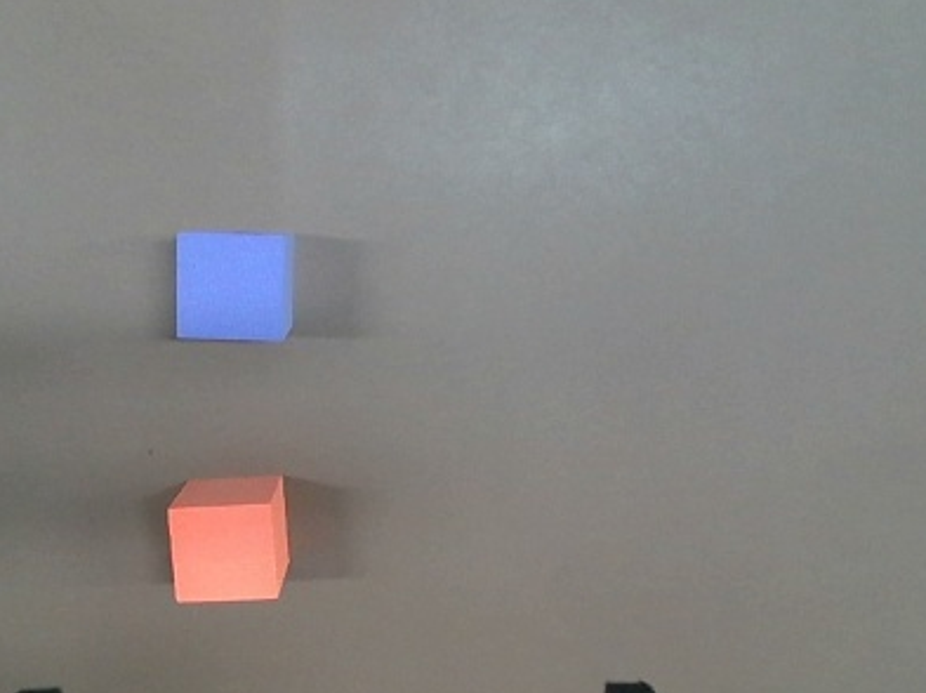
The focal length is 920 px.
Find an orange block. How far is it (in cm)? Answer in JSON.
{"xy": [232, 555], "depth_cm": 54.0}
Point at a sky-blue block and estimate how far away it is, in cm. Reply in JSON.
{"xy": [232, 272], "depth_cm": 51.0}
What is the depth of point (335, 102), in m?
0.550
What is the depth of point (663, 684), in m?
0.623
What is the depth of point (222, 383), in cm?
58.4
